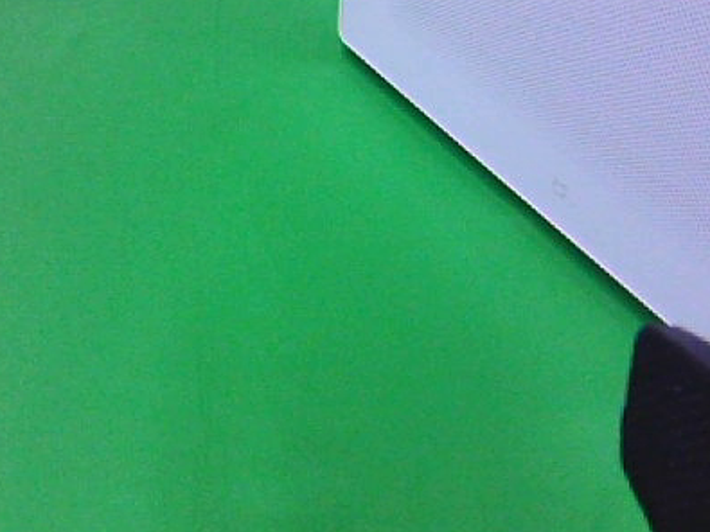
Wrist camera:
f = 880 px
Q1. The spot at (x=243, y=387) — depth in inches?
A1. 16.2 inches, roughly.

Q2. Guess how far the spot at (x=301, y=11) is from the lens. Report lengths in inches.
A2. It's roughly 22.8 inches from the lens.

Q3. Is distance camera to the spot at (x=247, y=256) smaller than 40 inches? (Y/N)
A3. Y

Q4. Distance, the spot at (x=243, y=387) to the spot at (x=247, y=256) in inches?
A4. About 2.9 inches.

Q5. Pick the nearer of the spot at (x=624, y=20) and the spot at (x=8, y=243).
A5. Should be the spot at (x=624, y=20).

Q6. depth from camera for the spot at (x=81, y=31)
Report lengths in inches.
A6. Maybe 22.1 inches.

